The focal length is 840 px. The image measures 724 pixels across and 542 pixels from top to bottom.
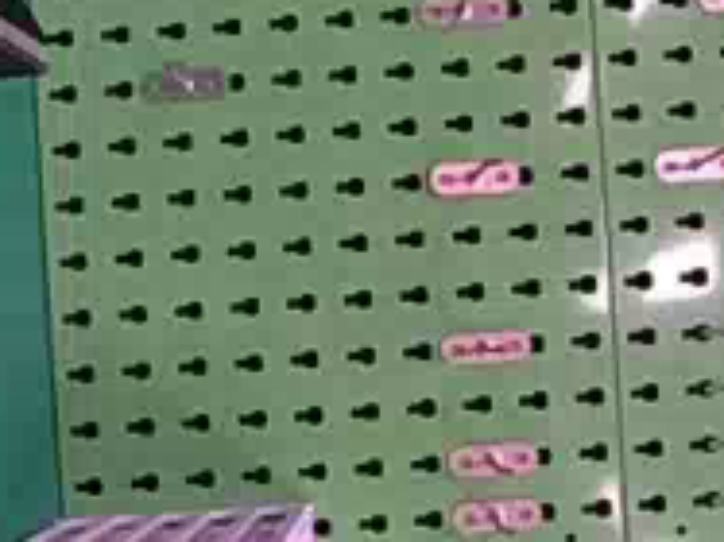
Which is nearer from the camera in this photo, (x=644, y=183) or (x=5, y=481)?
(x=5, y=481)

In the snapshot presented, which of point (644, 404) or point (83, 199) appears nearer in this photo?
point (644, 404)

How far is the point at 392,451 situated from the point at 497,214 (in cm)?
22.7

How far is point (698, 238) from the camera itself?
0.723m

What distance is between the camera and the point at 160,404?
2.429 feet

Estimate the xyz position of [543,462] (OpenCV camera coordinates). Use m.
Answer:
(0.167, 0.175, 0.743)

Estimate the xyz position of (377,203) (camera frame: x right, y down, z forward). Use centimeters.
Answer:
(1.5, -5.8, 74.3)

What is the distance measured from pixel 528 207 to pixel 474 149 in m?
0.070

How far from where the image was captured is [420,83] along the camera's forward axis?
0.750 meters

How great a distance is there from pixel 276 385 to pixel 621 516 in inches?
12.81

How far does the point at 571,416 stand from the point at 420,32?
0.364m

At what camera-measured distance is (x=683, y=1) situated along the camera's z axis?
0.766 m

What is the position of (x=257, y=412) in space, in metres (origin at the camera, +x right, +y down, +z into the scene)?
(-0.094, 0.130, 0.763)

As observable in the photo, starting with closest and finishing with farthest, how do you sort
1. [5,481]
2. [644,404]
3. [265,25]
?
[5,481] < [644,404] < [265,25]

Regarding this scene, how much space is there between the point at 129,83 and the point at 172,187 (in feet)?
0.341

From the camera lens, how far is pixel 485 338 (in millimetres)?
728

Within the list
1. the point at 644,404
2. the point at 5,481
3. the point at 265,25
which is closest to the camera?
the point at 5,481

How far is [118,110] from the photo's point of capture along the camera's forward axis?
2.504 ft

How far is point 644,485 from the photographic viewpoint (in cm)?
70.9

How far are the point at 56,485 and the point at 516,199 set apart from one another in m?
0.474

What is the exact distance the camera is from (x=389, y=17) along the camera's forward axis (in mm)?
784

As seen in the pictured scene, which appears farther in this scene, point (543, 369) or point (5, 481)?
point (543, 369)

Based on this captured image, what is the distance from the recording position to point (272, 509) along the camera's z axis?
705 mm
